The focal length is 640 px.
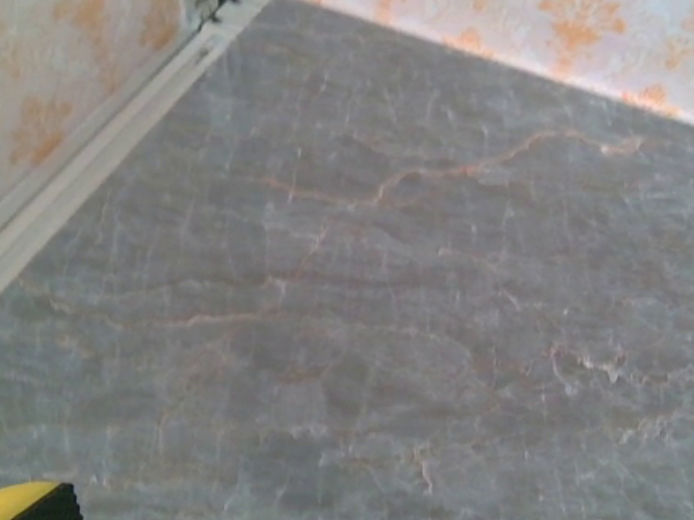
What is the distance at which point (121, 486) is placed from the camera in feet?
0.89

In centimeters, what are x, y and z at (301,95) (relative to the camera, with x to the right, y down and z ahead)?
(-3.0, -10.9, 42.8)

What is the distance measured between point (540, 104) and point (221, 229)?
234 millimetres

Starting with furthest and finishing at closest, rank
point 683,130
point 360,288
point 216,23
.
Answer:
point 216,23, point 683,130, point 360,288

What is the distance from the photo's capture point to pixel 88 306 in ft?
1.06

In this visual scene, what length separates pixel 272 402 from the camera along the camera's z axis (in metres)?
0.30

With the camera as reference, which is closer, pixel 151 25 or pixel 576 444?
pixel 576 444

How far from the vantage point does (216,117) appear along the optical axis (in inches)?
16.18

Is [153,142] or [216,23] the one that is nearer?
[153,142]

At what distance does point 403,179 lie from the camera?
0.39 metres

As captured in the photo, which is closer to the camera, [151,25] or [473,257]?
[473,257]

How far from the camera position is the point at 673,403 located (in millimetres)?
303

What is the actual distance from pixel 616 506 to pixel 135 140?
0.33 meters

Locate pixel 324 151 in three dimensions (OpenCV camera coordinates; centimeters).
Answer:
(-1.4, -6.6, 39.7)

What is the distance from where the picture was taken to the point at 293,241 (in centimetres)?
35.4

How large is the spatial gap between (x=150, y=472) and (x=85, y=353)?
0.07 m

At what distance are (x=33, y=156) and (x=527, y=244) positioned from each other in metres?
0.32

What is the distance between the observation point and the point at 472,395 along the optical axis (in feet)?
0.99

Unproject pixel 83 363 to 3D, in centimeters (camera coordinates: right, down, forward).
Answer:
(-12.3, 4.9, 30.6)

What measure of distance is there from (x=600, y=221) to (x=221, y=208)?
0.22 metres

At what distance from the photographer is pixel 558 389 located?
12.05 inches

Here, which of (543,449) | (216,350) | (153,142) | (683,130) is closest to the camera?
(543,449)

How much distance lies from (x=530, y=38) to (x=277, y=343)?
0.987 feet
